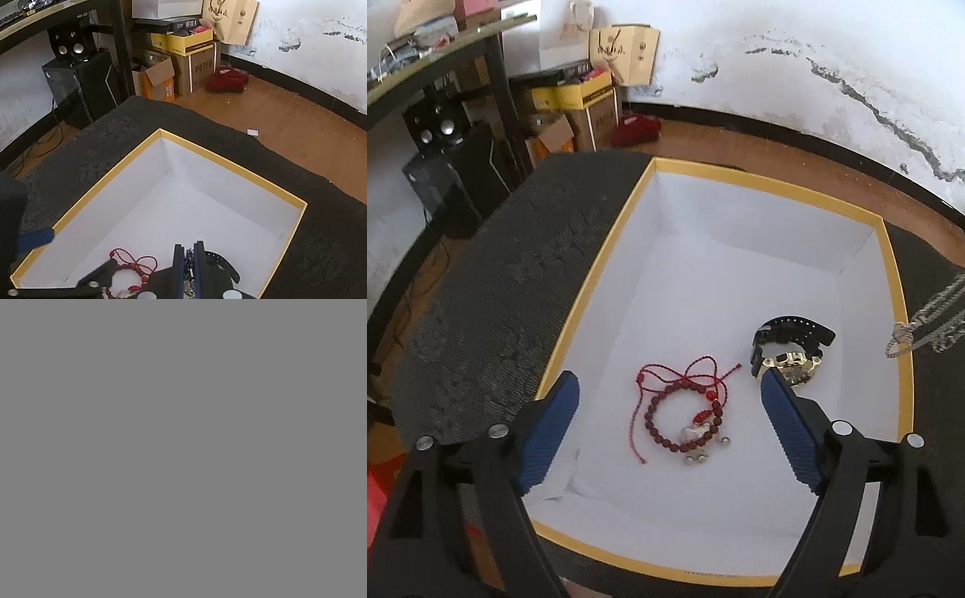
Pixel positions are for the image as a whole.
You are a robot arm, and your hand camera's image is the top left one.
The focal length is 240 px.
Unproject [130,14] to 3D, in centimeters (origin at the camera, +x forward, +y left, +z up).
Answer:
(117.5, 29.8, 78.0)

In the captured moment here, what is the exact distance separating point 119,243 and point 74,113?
3.377ft

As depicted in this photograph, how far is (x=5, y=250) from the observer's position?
8.2 cm

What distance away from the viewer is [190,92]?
1.458 metres

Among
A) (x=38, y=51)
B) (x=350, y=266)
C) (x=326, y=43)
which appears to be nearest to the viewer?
(x=350, y=266)

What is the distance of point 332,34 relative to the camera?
42.24 inches

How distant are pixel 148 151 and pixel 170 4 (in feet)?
3.630

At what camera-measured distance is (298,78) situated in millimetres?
1401

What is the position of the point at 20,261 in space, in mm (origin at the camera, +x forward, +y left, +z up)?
(321, 301, -186)

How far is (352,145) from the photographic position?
113.5 cm

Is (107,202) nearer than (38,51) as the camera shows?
Yes

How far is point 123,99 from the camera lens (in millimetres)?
1217

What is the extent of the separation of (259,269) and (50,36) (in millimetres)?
1181

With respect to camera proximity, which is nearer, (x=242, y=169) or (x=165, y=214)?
(x=242, y=169)

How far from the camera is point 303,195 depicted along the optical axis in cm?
39.6

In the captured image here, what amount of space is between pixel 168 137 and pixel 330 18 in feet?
4.314

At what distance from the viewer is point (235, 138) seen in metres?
0.515

